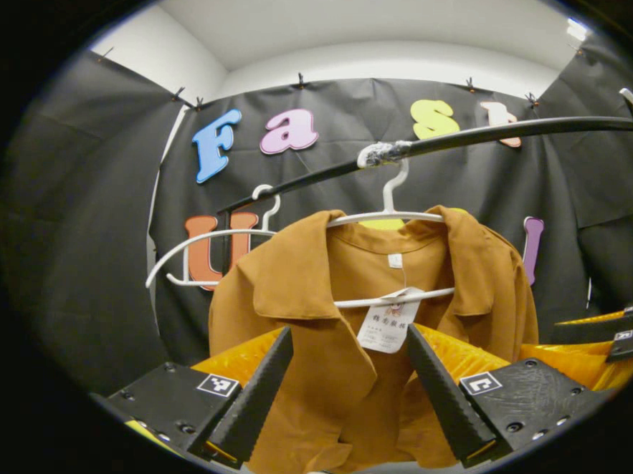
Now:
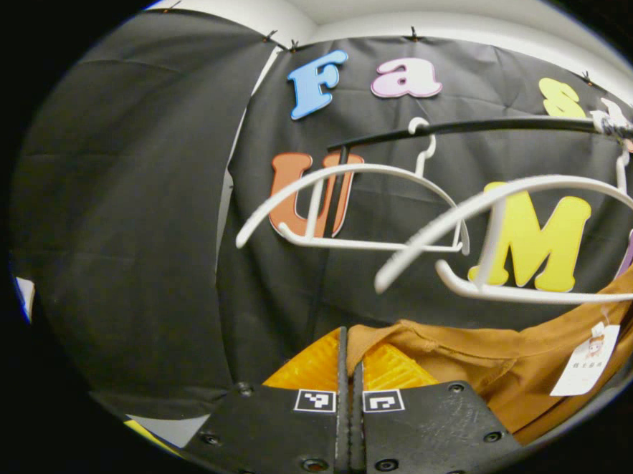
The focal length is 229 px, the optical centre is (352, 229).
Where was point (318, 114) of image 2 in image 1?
[218, 177]
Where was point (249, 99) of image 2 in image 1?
[161, 163]
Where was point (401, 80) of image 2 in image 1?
[285, 135]
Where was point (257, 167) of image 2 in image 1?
[173, 231]
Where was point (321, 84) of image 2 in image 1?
[219, 147]
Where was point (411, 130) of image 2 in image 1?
[255, 197]
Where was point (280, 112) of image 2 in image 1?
[188, 176]
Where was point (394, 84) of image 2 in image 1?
[279, 140]
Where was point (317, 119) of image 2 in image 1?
[217, 181]
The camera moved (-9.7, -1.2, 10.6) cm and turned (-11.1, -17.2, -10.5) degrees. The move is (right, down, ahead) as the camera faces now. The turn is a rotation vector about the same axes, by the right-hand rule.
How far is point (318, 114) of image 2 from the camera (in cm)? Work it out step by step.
In image 1: (218, 177)
Lens distortion: too large to triangulate
Depth ≈ 61.0 cm
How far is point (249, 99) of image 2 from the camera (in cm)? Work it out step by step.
In image 1: (161, 163)
Lens distortion: too large to triangulate
Depth ≈ 63.8 cm
